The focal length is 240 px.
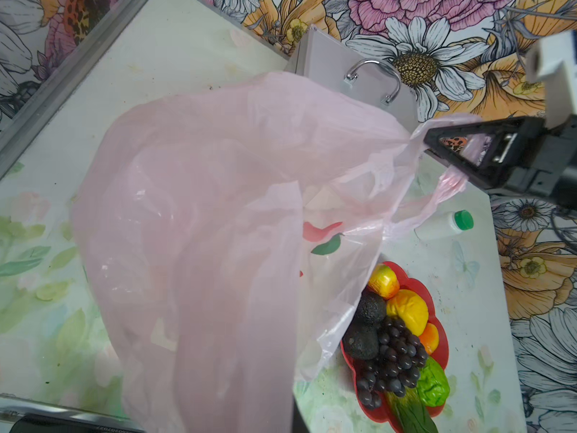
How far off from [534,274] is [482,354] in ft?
1.105

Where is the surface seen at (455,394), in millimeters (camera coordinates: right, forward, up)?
(339, 549, -343)

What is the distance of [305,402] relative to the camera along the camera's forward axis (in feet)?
1.289

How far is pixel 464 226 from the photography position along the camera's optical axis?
1.876 feet

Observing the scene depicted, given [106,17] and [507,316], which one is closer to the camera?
[106,17]

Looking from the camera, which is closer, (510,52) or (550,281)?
(510,52)

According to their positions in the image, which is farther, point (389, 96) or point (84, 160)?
point (389, 96)

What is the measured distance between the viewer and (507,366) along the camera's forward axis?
652mm

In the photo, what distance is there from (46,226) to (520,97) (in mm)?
988

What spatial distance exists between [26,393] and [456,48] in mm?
905

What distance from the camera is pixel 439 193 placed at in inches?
10.72

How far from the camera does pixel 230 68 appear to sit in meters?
0.513

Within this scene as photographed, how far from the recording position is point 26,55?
1.007 feet

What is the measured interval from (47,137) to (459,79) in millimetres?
850

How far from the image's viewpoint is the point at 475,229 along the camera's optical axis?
75.4 cm

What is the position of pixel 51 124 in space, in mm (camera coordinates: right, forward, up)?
(-359, 327, 130)

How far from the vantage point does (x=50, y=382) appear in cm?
25.2

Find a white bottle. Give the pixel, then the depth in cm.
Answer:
(443, 224), 60.3 cm
